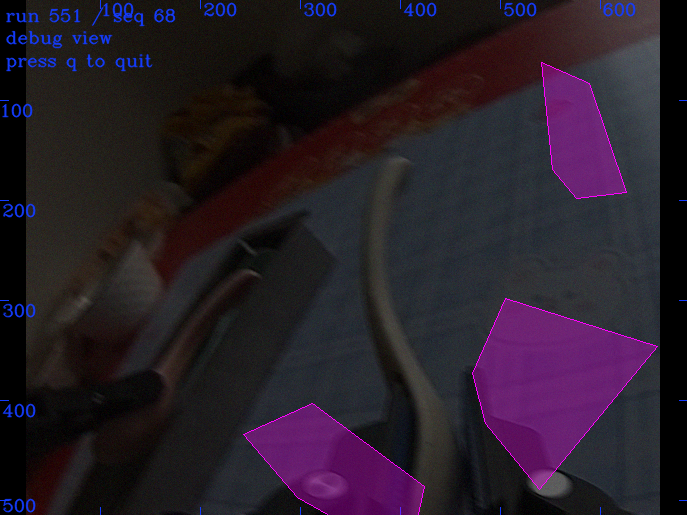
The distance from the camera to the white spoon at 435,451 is 9.8 cm.
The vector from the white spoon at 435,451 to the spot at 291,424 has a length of 15.7 cm.
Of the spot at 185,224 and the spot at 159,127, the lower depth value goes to the spot at 185,224.
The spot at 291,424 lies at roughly 24.2 cm from the camera.
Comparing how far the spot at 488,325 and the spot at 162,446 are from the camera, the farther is the spot at 162,446.
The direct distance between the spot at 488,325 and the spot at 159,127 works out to 116.1 cm.
